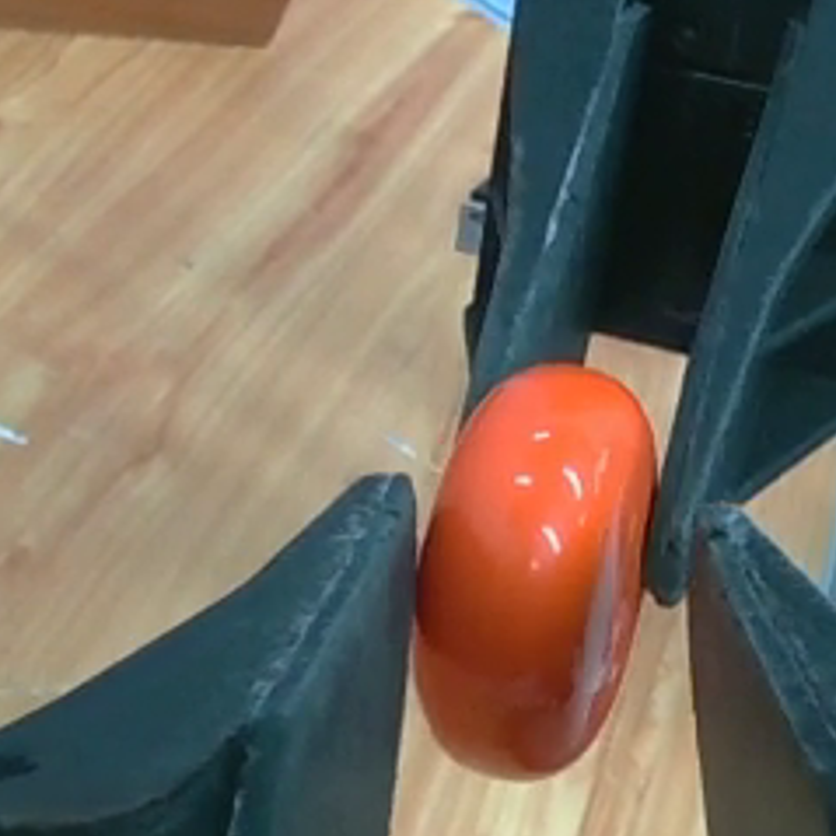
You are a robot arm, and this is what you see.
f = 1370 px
Question: Guess the length of the orange case.
A) 4.7 cm
B) 8.7 cm
C) 2.6 cm
Answer: A

Question: The orange case — depth?
A) 14.3 cm
B) 25.4 cm
Answer: A

